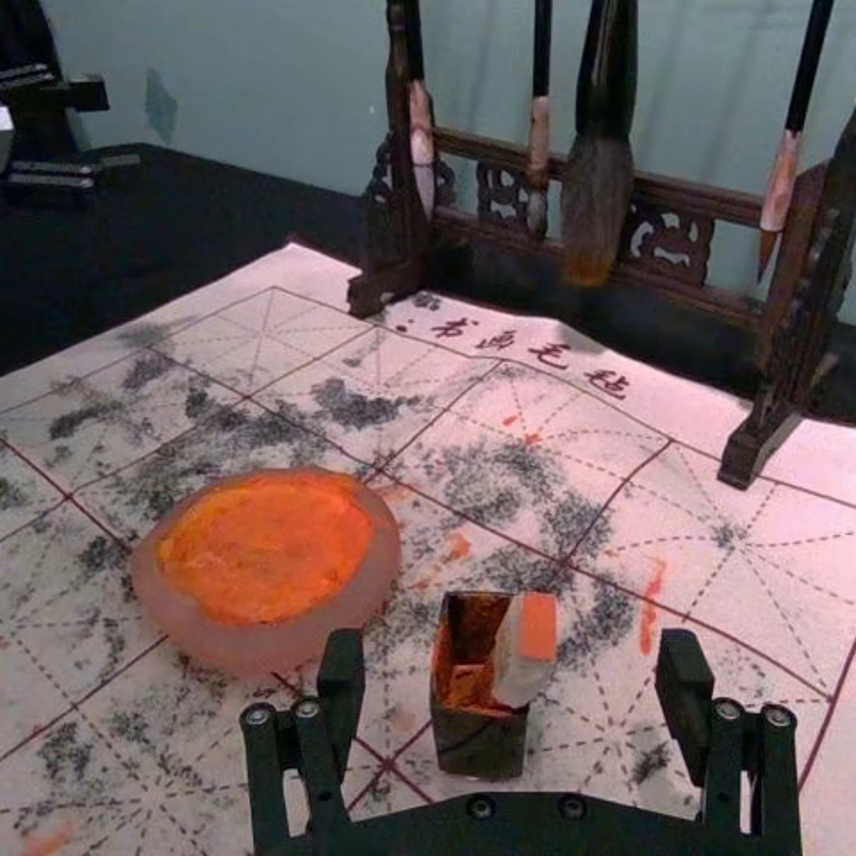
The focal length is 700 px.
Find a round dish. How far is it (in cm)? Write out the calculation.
Position in the image: (246, 625)
Opposite edges: (170, 636), (371, 491)
Span in the image = sqrt((371 - 170)^2 + (636 - 491)^2) = 248 px
Physical span: about 9.0 cm
Distance = focal length * physical span / span in the image = 700 * 9.0 / 248 = 25.4 cm
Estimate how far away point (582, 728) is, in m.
0.220
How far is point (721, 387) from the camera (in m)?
0.363
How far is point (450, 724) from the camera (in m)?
0.186
